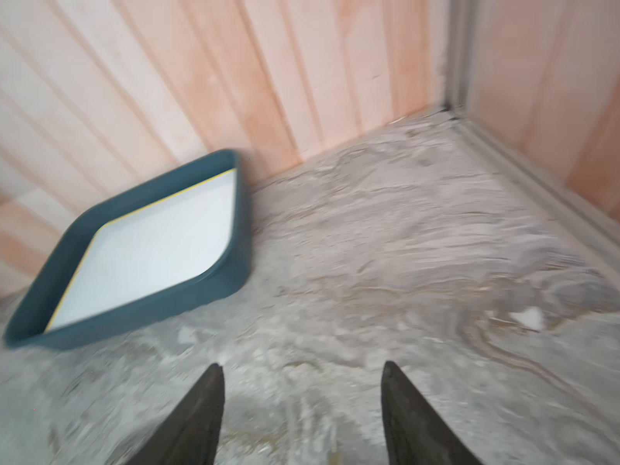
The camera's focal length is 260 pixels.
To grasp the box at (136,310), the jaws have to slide left.
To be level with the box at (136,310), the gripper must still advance 175 mm.
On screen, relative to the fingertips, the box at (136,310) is higher.
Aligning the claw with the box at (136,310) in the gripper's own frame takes 203 mm left and 133 mm down.
